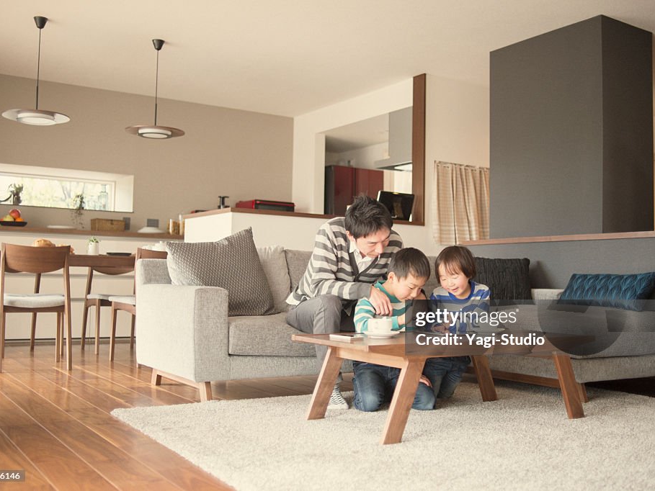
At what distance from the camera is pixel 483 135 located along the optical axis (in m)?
7.51

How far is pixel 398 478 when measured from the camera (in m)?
1.92

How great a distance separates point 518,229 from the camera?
5921 mm

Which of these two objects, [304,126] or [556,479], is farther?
[304,126]

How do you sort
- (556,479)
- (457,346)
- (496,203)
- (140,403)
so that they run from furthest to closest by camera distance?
(496,203), (140,403), (457,346), (556,479)

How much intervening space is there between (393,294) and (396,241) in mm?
585

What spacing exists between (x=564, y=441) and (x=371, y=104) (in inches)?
229

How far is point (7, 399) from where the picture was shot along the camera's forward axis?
3265 mm

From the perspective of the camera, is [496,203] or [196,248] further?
[496,203]

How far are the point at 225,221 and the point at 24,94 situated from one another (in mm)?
2870

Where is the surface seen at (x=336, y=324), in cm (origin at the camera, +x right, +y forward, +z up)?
(4, 302, -34)

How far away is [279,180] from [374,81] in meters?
2.04

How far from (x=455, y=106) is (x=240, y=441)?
556cm

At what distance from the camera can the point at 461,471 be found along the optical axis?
1.99m

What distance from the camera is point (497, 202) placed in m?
6.16

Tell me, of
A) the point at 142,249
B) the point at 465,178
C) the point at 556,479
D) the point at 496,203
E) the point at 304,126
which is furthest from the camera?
the point at 304,126

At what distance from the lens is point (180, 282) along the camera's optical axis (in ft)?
11.6

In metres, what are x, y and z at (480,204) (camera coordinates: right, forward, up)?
(1.62, 7.46, 0.43)

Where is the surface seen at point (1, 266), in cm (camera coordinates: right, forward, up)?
(-201, 436, -13)

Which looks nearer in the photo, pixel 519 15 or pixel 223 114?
pixel 519 15

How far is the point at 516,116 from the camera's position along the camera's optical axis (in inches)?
238

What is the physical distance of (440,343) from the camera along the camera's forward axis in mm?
2431

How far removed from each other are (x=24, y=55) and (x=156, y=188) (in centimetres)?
199
